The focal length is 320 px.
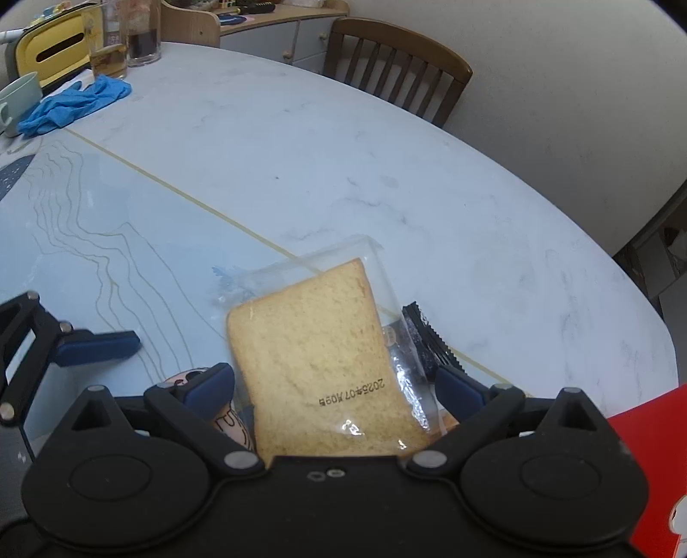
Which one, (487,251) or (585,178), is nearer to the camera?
(487,251)

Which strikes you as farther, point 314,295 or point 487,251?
point 487,251

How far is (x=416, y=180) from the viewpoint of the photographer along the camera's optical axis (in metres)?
0.295

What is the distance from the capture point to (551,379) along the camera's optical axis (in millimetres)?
212

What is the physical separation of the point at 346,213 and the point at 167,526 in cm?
24.0

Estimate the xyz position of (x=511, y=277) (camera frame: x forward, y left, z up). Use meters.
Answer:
(0.257, -0.156, 0.015)

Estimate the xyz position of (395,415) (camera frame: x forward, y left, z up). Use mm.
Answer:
(125, -24, -50)

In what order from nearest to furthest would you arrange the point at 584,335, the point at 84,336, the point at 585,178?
the point at 84,336 < the point at 584,335 < the point at 585,178

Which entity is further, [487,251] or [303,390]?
[487,251]

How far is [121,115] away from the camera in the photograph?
0.892ft

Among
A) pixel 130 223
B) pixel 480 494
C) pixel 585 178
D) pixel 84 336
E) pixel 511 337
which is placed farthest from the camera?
pixel 585 178

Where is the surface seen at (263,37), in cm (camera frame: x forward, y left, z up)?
(52.1, 16.2, 56.5)

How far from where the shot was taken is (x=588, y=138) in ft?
2.218

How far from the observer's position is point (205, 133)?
0.894 feet

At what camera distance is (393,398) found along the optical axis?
0.423 feet

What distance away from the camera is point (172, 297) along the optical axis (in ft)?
0.599

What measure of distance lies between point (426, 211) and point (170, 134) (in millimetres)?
265

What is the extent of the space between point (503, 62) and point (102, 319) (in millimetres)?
1066

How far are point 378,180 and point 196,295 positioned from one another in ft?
0.622

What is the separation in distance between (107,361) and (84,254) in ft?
0.295

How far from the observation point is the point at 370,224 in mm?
249

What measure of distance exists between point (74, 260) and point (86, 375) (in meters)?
0.092

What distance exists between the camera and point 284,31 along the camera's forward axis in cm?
56.4
